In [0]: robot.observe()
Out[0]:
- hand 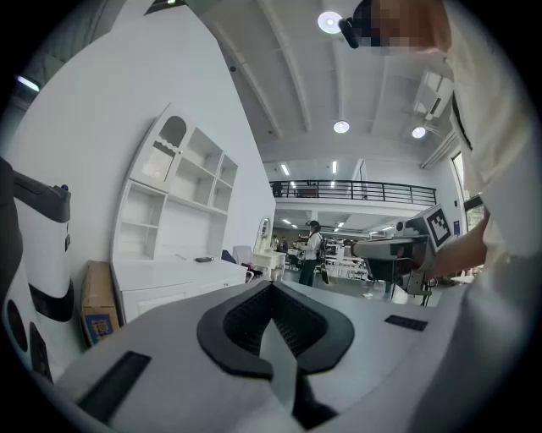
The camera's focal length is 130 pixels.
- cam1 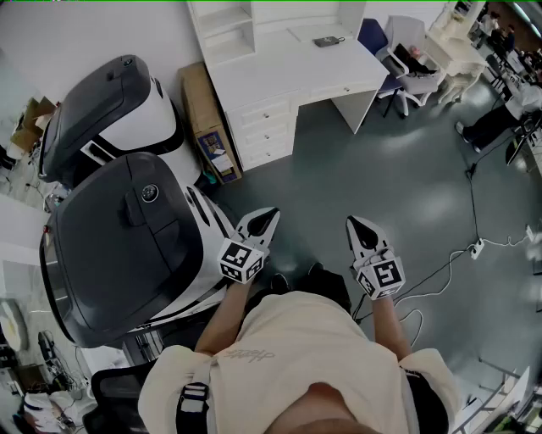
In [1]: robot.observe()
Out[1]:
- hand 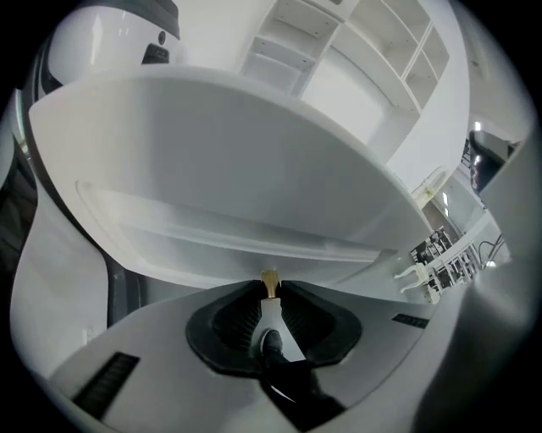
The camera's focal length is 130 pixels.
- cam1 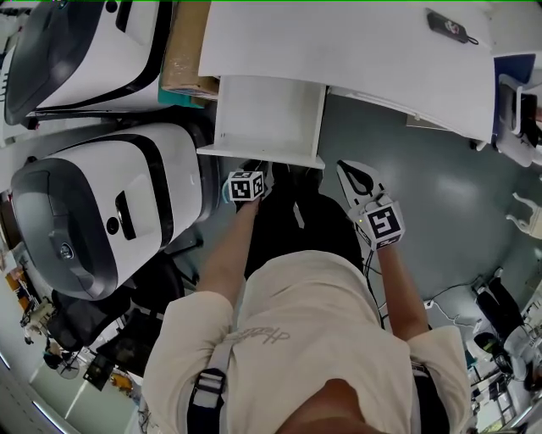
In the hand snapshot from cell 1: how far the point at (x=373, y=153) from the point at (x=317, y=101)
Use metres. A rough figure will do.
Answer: 0.6
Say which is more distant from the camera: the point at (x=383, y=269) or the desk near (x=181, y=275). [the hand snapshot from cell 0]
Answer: desk near (x=181, y=275)
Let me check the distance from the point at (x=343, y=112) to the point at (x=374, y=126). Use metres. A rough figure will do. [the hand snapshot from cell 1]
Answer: 0.3
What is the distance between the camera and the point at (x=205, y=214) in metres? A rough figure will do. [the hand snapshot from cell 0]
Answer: 1.4
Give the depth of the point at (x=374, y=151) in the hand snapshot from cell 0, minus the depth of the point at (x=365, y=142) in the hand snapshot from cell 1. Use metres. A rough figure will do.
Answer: 3.4
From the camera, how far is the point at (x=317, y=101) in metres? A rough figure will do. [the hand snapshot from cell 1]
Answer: 0.6
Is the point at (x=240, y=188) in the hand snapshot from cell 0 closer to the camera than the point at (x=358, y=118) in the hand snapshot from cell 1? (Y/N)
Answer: N.
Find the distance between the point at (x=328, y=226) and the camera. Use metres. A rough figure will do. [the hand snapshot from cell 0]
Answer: 6.2
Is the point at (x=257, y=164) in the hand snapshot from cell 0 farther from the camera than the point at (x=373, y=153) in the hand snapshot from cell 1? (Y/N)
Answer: Y.
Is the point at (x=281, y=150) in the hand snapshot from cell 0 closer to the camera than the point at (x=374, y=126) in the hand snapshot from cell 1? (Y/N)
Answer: N.
